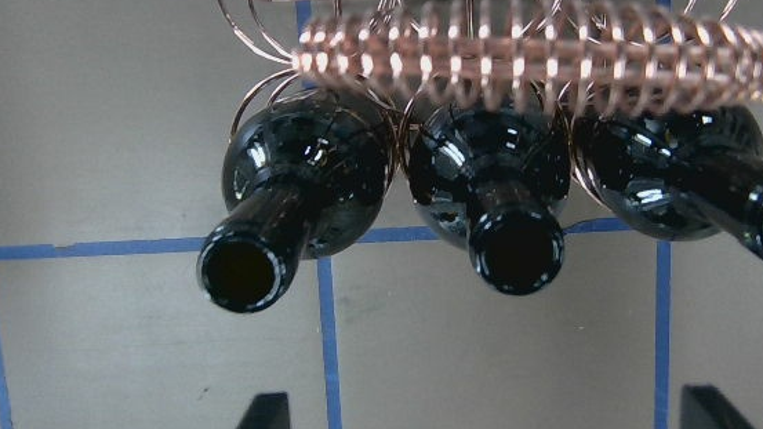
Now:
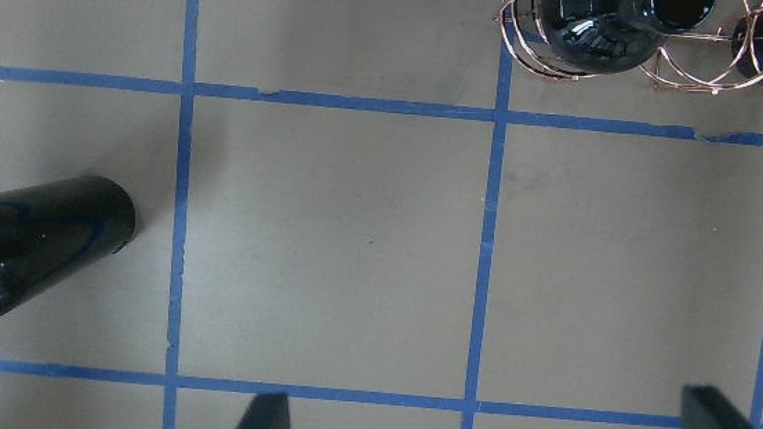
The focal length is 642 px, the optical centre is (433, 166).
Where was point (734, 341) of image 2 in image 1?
out of view
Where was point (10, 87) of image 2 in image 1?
out of view
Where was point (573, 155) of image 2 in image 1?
[409, 269]
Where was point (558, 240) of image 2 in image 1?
[408, 362]
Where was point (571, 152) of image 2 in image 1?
[407, 266]
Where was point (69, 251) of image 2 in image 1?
out of view
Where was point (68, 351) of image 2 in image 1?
out of view
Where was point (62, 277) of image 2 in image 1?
out of view
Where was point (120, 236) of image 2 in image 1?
out of view
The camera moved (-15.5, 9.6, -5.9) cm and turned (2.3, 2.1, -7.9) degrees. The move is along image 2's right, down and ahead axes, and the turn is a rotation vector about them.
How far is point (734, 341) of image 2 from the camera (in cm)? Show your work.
In image 1: out of view, so can't triangulate
Estimated depth: about 52.5 cm
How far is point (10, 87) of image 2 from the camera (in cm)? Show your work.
In image 1: out of view, so can't triangulate
Estimated depth: about 49.6 cm
